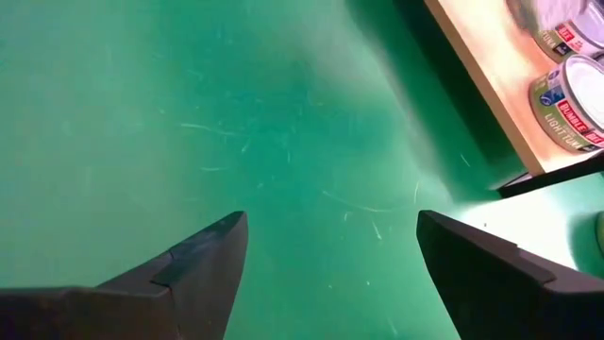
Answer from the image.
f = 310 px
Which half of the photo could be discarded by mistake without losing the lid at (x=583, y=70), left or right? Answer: left
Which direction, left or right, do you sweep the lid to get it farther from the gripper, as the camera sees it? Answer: right
